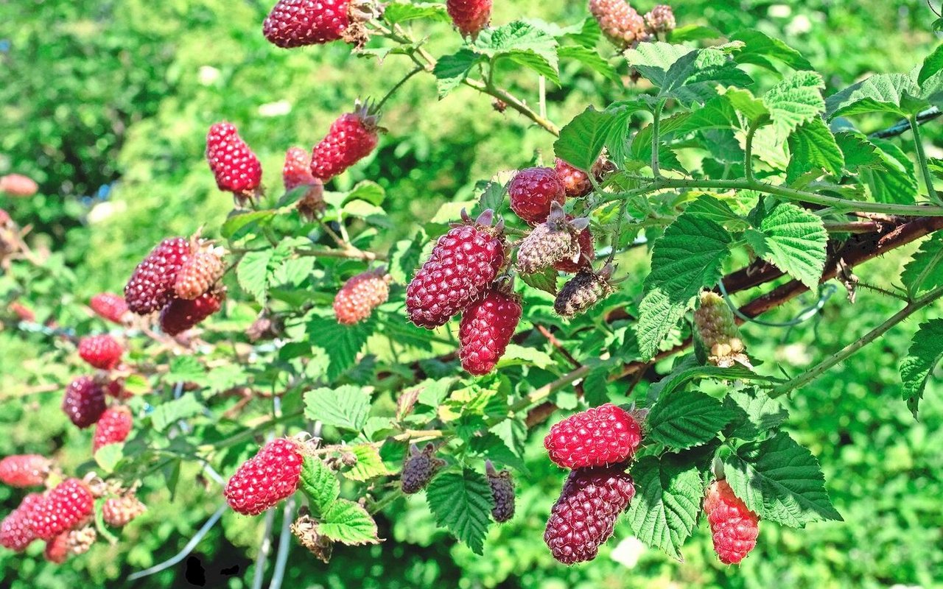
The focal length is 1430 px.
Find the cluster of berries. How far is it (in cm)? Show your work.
Pixel: (297, 161)
Edges: (214, 172), (378, 140)
Size in pixels = sqrt((378 - 214)^2 + (172 - 140)^2) = 167 px
Real size: about 8.6 cm
Distance from the camera = focal length * real size / size in pixels = 1430 * 8.6 / 167 = 73.6 cm
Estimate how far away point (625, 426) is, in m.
0.516
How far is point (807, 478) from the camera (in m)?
0.509
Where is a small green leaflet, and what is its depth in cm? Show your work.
Pixel: (678, 275)
Edges: (640, 353), (708, 221)
Size in pixels = sqrt((708 - 640)^2 + (353 - 221)^2) = 148 px
Real size: about 5.3 cm
Distance from the camera = focal length * real size / size in pixels = 1430 * 5.3 / 148 = 51.2 cm
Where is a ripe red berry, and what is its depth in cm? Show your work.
Pixel: (455, 272)
Edges: (413, 322), (499, 225)
Size in pixels = sqrt((499 - 413)^2 + (322 - 225)^2) = 130 px
Real size: about 4.4 cm
Distance from the camera = focal length * real size / size in pixels = 1430 * 4.4 / 130 = 48.4 cm
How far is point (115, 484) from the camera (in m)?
0.823
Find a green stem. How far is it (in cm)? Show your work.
Pixel: (656, 138)
Edges: (654, 177), (658, 101)
Size in pixels = sqrt((658 - 654)^2 + (177 - 101)^2) = 76 px
Real size: about 2.7 cm
Distance from the camera = focal length * real size / size in pixels = 1430 * 2.7 / 76 = 50.8 cm
